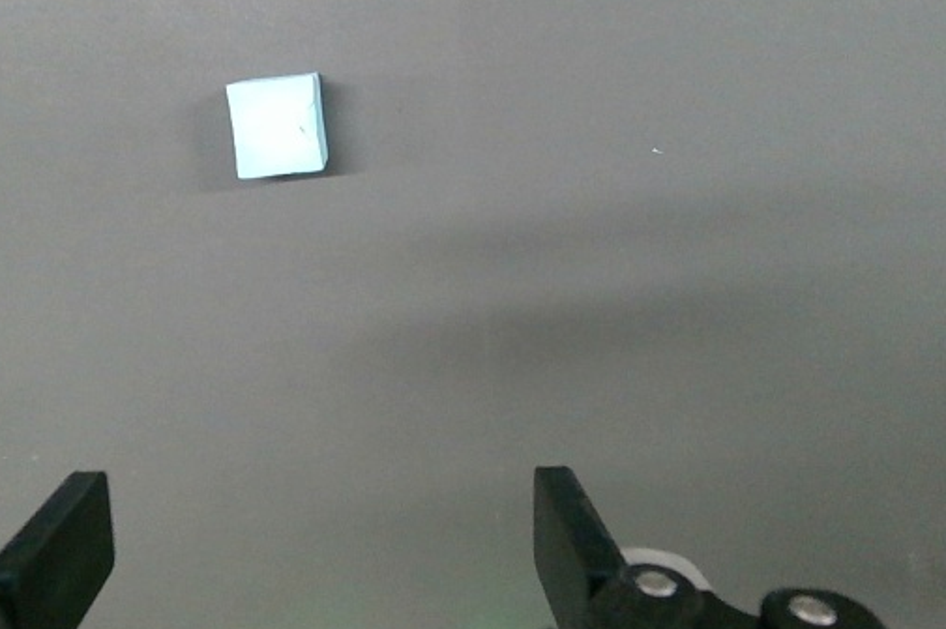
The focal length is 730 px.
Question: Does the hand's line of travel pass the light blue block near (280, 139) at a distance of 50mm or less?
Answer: No.

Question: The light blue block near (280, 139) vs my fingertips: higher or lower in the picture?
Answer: The light blue block near (280, 139) is higher in the picture.

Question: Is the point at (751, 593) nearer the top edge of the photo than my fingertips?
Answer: No.

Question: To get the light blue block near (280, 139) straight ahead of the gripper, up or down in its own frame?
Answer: In the tool frame, the vertical direction toward the light blue block near (280, 139) is up.

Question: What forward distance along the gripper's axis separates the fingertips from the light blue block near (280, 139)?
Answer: The axial distance from the jaws to the light blue block near (280, 139) is 32.8cm.

